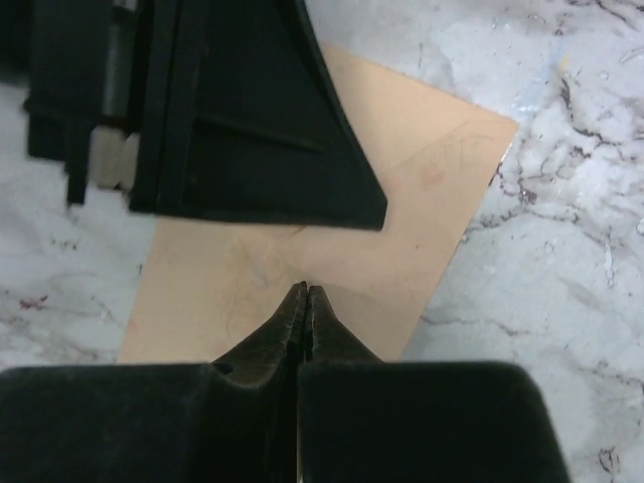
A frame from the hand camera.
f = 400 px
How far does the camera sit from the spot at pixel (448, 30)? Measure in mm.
133 millimetres from the camera.

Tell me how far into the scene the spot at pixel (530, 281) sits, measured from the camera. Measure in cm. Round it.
Approximately 15 centimetres.

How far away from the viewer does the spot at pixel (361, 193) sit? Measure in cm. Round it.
That's 13 centimetres.

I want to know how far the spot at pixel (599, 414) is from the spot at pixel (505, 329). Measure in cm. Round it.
That's roughly 6 centimetres.

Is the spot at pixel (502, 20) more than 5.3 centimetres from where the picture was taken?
Yes.

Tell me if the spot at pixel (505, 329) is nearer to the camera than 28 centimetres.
Yes.

